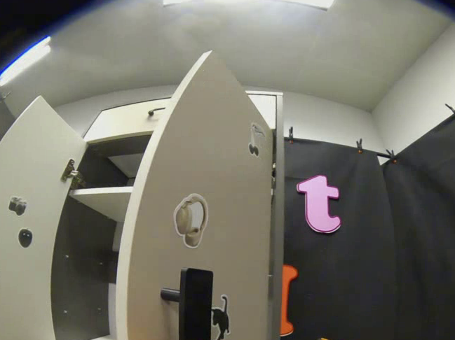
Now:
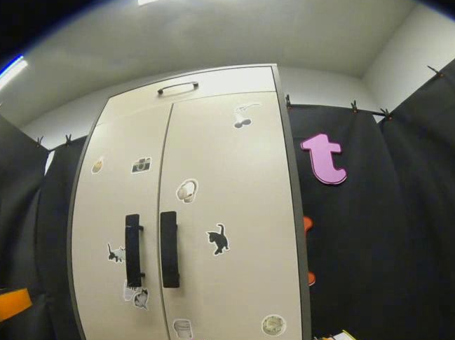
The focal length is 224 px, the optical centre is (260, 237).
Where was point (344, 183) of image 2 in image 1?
[337, 233]
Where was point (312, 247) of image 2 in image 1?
[294, 298]
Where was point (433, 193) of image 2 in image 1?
[431, 248]
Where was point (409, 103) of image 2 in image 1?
[418, 145]
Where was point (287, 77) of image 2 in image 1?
[293, 107]
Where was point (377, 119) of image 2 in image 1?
[381, 161]
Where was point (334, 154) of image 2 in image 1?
[330, 199]
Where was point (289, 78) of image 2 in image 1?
[295, 108]
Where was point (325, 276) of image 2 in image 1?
[305, 331]
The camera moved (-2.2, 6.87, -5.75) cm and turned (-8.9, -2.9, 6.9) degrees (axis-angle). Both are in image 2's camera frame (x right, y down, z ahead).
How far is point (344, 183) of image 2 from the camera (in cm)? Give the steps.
Match in image 1: (337, 233)
Lens distortion: too large to triangulate
Depth by eye ≈ 88.8 cm
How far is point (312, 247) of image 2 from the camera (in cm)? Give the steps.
Match in image 1: (294, 298)
Lens distortion: too large to triangulate
Depth by eye ≈ 86.5 cm
